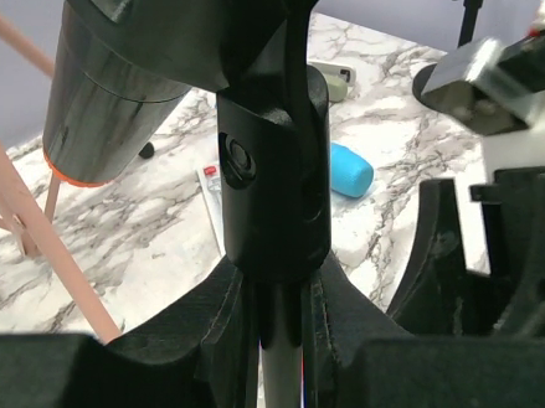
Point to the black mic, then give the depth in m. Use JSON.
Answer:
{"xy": [116, 73], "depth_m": 0.099}

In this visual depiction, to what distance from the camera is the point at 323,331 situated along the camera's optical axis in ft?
0.260

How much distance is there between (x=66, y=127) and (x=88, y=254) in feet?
1.213

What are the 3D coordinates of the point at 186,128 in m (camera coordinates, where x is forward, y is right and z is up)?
(0.609, -0.105, 0.094)

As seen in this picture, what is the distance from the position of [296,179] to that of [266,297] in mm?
31

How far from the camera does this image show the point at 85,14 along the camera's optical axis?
0.278 ft

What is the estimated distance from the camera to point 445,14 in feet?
2.356

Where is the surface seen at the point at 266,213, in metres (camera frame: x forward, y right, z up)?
(0.097, -0.001, -0.002)

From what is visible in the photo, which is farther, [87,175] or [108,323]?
[108,323]

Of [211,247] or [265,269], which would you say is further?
[211,247]

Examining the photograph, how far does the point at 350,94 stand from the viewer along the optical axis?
0.642 meters

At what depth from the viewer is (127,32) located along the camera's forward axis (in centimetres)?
8.2

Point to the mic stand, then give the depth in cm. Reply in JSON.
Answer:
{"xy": [277, 197], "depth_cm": 9.5}

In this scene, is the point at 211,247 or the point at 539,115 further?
the point at 211,247

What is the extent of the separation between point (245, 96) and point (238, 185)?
18 millimetres

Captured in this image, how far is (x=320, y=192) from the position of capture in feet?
0.324

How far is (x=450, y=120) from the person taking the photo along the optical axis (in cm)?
58.6

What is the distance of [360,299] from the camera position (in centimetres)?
9.5
